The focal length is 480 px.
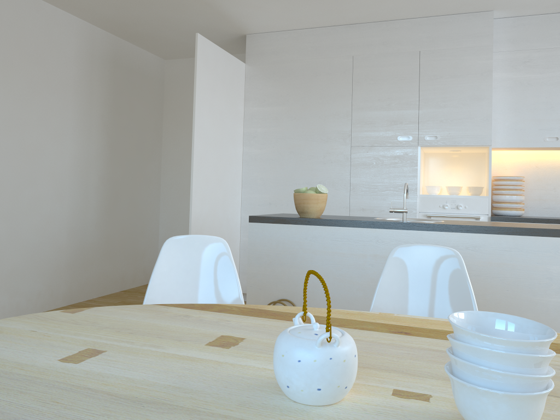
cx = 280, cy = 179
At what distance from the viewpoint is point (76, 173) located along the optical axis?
15.1 feet

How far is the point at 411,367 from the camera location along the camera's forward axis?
3.25 feet

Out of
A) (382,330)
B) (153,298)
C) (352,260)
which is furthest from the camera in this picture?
(352,260)

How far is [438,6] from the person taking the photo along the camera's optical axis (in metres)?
4.07

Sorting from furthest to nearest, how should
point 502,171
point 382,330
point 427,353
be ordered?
point 502,171 → point 382,330 → point 427,353

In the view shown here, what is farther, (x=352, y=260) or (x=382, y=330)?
(x=352, y=260)

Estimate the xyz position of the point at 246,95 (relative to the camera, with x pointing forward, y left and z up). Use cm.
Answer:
(488, 34, 85)

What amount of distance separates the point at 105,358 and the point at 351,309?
6.01ft

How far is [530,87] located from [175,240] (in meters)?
3.56

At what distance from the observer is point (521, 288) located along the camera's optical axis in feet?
7.72

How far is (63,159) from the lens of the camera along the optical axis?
4.43 m

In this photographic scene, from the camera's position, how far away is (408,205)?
4.29 meters

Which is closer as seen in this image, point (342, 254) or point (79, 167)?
point (342, 254)

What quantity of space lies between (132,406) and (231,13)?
405 centimetres

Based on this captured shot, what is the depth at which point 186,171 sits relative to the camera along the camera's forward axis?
578 centimetres

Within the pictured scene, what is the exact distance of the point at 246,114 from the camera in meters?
4.87

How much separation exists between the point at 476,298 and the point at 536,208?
2.50m

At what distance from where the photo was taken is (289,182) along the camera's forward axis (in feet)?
15.4

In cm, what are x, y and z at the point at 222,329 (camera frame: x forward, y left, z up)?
(123, 15, -38)

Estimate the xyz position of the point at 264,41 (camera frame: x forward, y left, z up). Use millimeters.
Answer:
(4837, 156, 1375)

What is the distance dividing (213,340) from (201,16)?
386 centimetres

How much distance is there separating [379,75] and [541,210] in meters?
1.94

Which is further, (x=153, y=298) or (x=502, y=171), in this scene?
(x=502, y=171)
